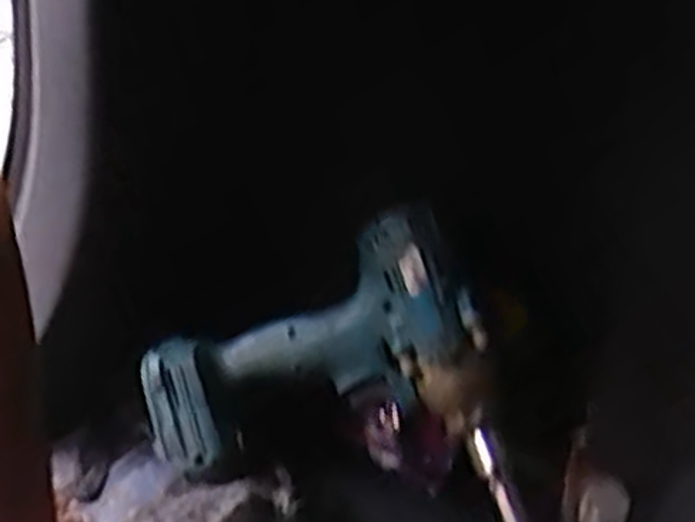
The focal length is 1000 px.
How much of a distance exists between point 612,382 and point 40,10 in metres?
0.333

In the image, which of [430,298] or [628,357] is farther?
[430,298]

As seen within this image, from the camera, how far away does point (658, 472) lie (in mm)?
420

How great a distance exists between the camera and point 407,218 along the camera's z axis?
0.546m

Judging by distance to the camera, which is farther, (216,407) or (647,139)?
(216,407)

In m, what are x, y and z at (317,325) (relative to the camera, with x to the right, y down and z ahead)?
(-0.017, 0.038, 0.573)

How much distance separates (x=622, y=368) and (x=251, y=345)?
0.245 m

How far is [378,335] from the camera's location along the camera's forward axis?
0.555 metres

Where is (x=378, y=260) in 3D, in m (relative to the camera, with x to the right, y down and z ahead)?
(0.018, 0.000, 0.562)

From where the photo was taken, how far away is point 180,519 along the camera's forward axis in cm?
58.9

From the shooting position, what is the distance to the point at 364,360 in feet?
1.837

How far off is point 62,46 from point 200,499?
273 mm

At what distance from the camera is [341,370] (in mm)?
565

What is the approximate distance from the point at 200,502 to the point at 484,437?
0.182 m

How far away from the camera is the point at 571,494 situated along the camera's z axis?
1.367 feet

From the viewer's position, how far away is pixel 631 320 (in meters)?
0.404

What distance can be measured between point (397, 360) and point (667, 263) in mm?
205

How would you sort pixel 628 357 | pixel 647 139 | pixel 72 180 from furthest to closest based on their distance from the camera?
pixel 72 180
pixel 628 357
pixel 647 139

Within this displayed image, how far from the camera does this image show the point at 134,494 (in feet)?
1.967

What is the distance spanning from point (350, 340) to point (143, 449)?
15.7 cm

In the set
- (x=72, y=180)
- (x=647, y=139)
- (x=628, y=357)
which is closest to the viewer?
(x=647, y=139)

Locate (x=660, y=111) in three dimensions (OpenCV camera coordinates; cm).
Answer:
(10.9, -5.1, 35.3)
